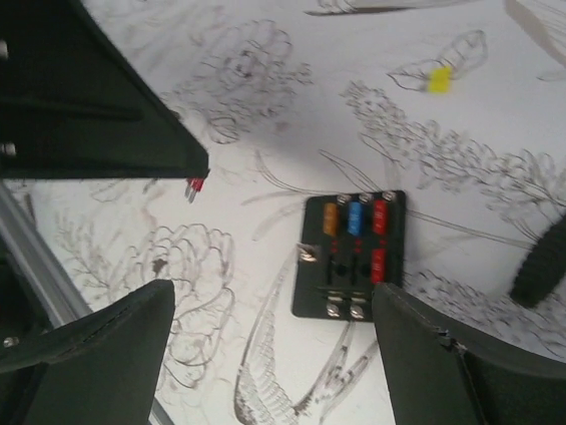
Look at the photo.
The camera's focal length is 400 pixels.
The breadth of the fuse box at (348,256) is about 7.2 cm.
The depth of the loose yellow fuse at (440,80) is 27.1 cm.
